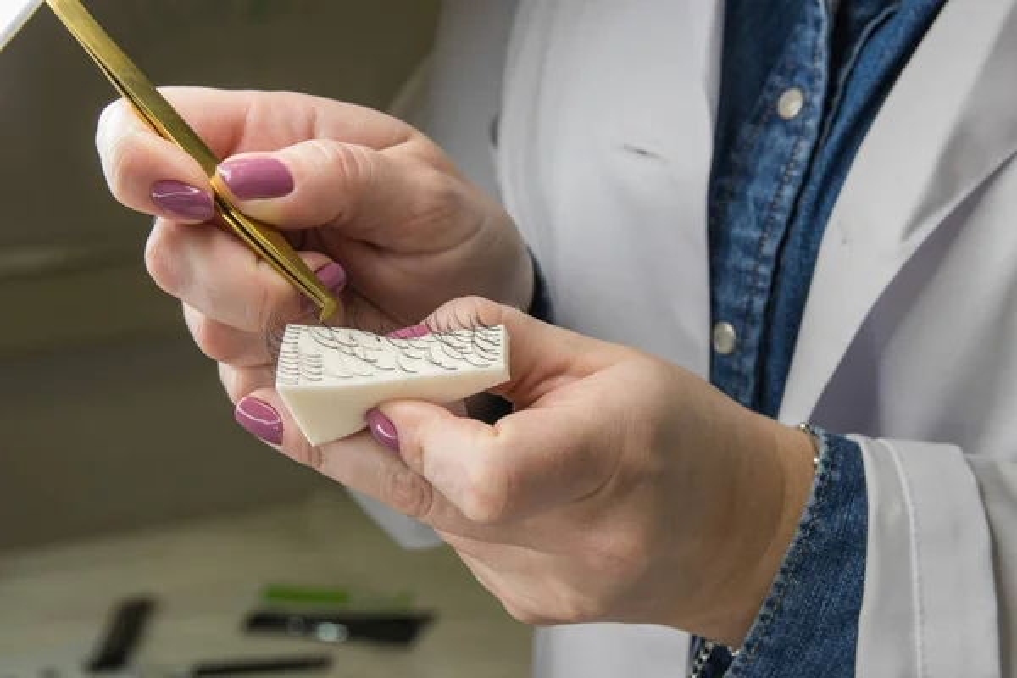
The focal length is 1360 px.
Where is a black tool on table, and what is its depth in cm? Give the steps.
Pixel: (343, 626)
Edges: (244, 624), (424, 627)
Apparent size = sqrt((424 - 244)^2 + (627 - 624)^2) = 180 px
Actual size: about 9.0 cm
Distance = focal length * actual size / apparent size = 1360 * 9.0 / 180 = 68.0 cm
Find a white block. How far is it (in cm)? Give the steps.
Pixel: (380, 373)
Edges: (277, 387), (507, 356)
Apparent size = sqrt((507 - 277)^2 + (387 - 356)^2) = 232 px
Actual size: about 5.8 cm
Distance = focal length * actual size / apparent size = 1360 * 5.8 / 232 = 34.0 cm
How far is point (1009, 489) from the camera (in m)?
0.391
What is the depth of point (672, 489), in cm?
35.6
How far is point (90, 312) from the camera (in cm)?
62.6
